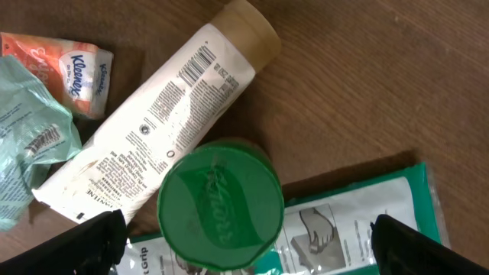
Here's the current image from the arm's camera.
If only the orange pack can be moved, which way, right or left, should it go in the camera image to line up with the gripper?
right

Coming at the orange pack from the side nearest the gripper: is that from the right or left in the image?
right

